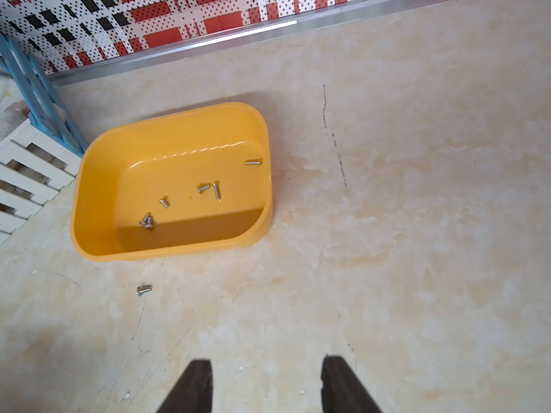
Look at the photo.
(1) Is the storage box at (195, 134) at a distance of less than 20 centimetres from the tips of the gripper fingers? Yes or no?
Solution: No
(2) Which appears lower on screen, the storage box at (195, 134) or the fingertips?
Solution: The fingertips
